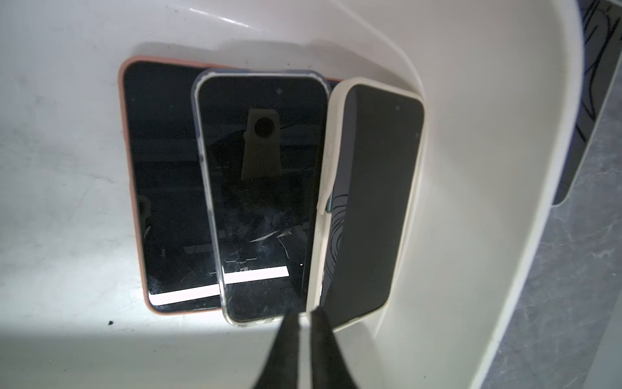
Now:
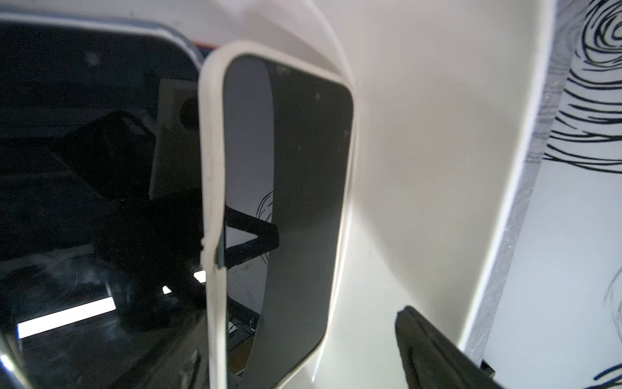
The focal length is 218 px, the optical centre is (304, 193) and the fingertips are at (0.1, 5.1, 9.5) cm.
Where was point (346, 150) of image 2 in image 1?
[417, 143]
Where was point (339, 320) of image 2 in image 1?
[400, 289]
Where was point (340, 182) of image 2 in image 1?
[413, 163]
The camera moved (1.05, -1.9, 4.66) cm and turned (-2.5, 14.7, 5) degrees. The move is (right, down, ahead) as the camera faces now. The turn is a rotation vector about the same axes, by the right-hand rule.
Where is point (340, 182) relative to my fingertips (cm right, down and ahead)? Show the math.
Same point in image 1: (413, 163)
Lens distortion: small, but non-square pixels can throw off triangulation
Estimated depth: about 12.2 cm
Right of the camera = (x - centre x) * depth / focal length = (340 - 304) * 12.2 / 218 = 2.0 cm
Down from the camera = (y - centre y) * depth / focal length = (182 - 193) * 12.2 / 218 = -0.6 cm
Offset = (right, down, depth) - fingertips = (2.0, -0.6, 12.2) - (0.1, 5.1, 9.5) = (1.9, -5.7, 2.7) cm
Between the fingers? no
